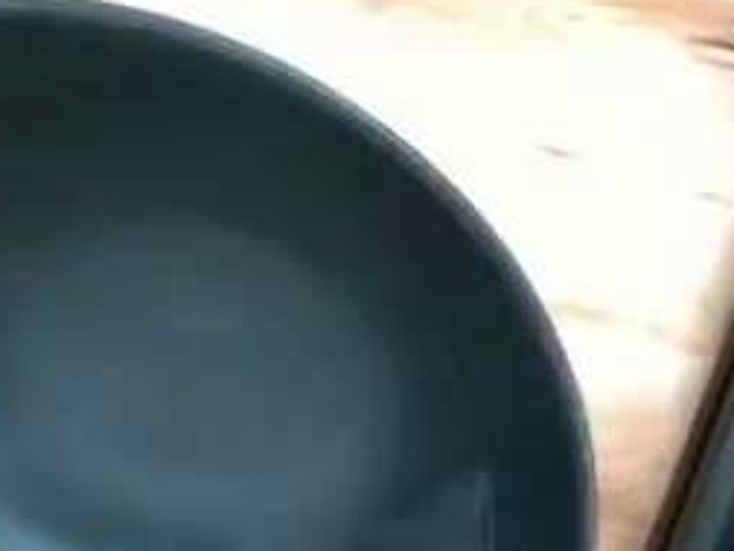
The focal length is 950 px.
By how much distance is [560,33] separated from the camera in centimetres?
19.2

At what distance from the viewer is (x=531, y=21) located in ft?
0.629

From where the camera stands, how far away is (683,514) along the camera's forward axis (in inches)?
8.39

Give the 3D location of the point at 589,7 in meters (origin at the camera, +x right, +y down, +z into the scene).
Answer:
(0.045, -0.054, 0.190)

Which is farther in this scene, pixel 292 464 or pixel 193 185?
pixel 292 464

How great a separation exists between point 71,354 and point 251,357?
3.8 cm

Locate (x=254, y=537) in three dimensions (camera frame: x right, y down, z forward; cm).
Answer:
(-2.5, 6.1, 22.4)

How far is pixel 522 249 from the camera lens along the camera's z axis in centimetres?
20.5

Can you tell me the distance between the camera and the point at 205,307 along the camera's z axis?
0.208 metres

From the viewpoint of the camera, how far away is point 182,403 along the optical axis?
0.217 m

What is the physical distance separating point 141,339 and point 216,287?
0.022m

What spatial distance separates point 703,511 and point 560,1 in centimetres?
11.8

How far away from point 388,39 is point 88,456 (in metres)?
0.113

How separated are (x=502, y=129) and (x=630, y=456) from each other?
8.3 centimetres

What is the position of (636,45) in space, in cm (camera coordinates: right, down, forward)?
(5.6, -4.8, 19.1)

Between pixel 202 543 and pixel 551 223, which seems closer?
pixel 551 223

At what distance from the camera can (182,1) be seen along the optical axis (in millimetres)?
196

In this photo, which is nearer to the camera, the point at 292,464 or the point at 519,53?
the point at 519,53

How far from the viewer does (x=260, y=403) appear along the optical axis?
8.47 inches

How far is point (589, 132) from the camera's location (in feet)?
0.645

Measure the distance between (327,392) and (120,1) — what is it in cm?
8.8
